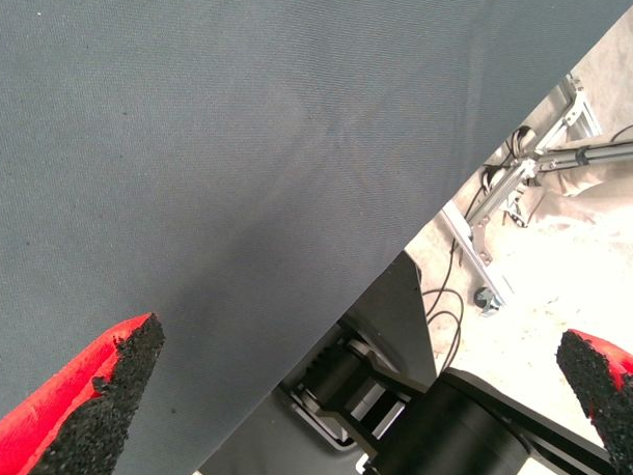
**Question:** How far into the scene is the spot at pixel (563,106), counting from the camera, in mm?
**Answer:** Roughly 1306 millimetres from the viewpoint.

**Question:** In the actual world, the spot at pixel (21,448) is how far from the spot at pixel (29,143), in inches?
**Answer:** It comes to 4.9 inches.

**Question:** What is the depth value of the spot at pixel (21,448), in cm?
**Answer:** I'd say 6.0 centimetres.

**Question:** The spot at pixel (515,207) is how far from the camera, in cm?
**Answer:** 125.3 centimetres from the camera.

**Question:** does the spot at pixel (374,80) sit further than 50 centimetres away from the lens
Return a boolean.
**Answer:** false

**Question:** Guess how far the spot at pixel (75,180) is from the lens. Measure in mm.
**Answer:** I'd estimate 154 millimetres.

